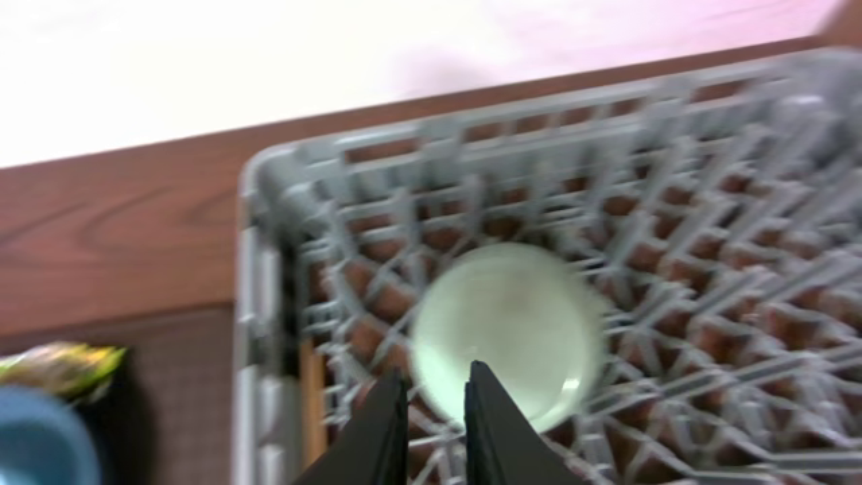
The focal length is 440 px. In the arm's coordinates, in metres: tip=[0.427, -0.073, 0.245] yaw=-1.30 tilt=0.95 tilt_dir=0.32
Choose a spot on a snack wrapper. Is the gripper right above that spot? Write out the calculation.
Snack wrapper: pixel (63, 368)
Where the gripper would land: (453, 461)
Error right in the image ≈ -0.314 m
Error up in the image ≈ 0.066 m
Image right, in the arm's axes = (cos(yaw), sin(yaw)) = (cos(-1.30), sin(-1.30)) = (0.267, -0.964)
Image up, in the arm's axes = (-sin(yaw), cos(yaw)) = (0.964, 0.267)
Move = error right · image right + error up · image up = -0.314 · (0.267, -0.964) + 0.066 · (0.964, 0.267) = (-0.020, 0.320) m
Goal = tip + move = (0.427, -0.073) + (-0.020, 0.320) = (0.407, 0.247) m
Distance to move = √((-0.020)² + 0.320²) = 0.321 m
Lined up (within 0.02 m)? 0.321 ≥ 0.02, so no
